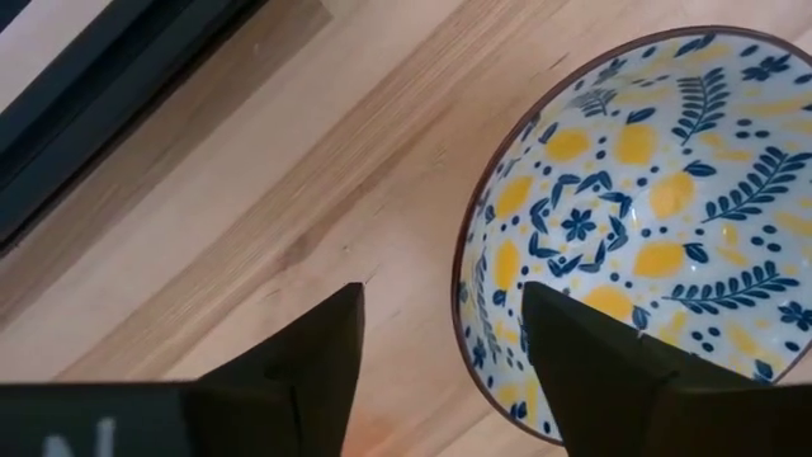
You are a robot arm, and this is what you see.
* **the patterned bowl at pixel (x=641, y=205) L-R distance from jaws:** 77 mm to the right.
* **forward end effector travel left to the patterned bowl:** 51 mm.
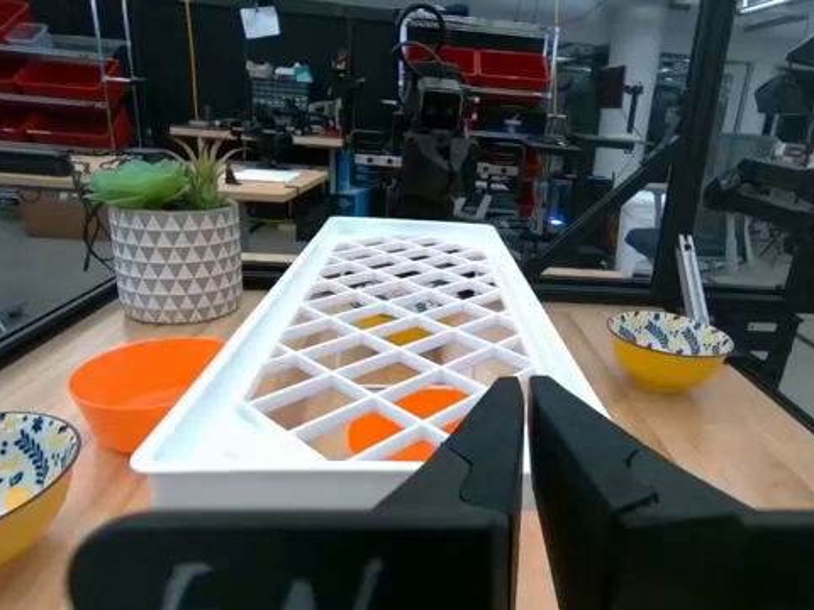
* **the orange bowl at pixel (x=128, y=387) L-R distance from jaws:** 288 mm to the left.
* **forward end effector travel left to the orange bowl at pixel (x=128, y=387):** 286 mm.
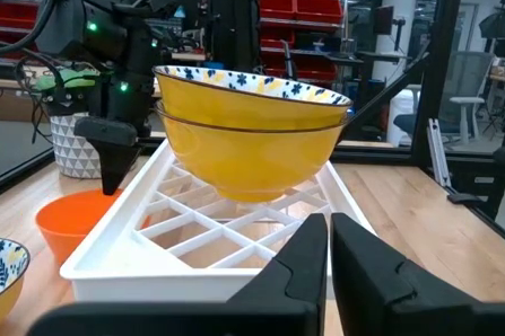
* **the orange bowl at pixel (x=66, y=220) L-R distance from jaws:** 284 mm to the left.
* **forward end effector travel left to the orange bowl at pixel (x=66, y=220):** 285 mm.
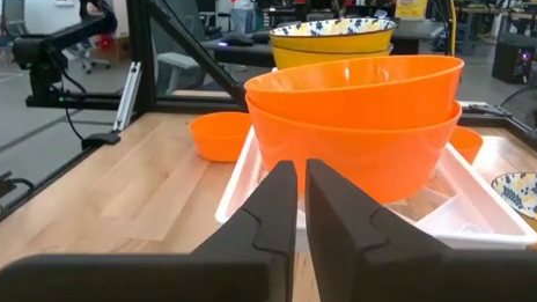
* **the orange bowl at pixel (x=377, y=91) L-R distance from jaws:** 36 mm to the right.
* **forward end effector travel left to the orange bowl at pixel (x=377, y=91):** 54 mm.
